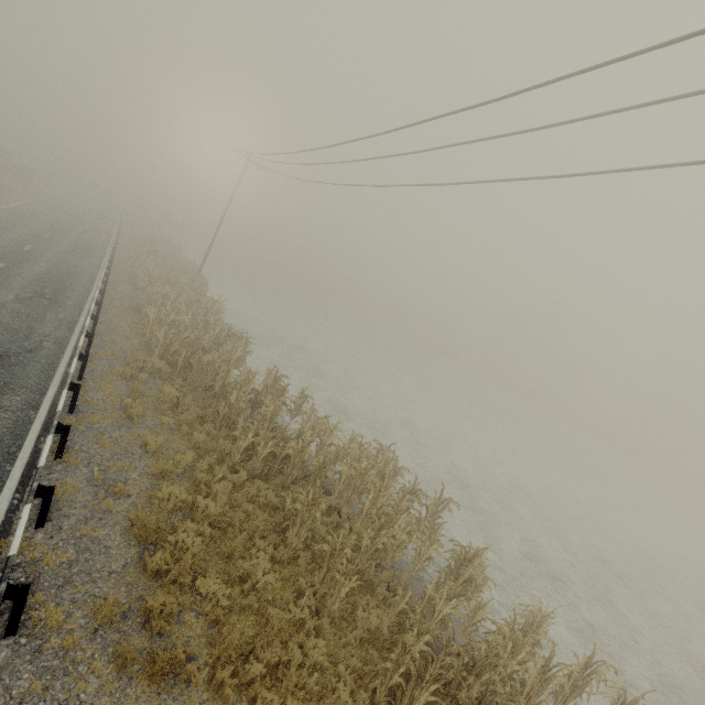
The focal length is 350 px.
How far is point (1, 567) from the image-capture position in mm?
5746

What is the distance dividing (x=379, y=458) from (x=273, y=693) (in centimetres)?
769

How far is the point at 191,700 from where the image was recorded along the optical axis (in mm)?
5258

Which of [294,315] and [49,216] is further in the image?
[294,315]

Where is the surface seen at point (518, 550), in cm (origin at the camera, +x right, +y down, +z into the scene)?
(650, 775, 1381)

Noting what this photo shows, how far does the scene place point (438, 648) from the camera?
320 inches

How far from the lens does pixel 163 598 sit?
5754mm

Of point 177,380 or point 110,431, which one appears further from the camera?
point 177,380

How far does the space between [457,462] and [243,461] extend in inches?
524

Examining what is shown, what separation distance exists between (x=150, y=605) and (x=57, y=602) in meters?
1.36

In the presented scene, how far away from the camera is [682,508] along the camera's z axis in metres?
34.8

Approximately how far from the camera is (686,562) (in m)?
20.8

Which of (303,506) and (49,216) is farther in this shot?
(49,216)

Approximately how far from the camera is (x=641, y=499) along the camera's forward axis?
31.3m

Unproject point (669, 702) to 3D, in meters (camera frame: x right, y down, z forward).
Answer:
(8.75, 9.66, 9.73)

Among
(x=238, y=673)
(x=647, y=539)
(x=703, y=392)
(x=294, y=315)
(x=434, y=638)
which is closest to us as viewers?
(x=238, y=673)

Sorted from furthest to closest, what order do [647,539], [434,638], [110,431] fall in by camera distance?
[647,539] > [110,431] > [434,638]

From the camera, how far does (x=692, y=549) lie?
78.5ft

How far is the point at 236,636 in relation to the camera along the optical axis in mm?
5859
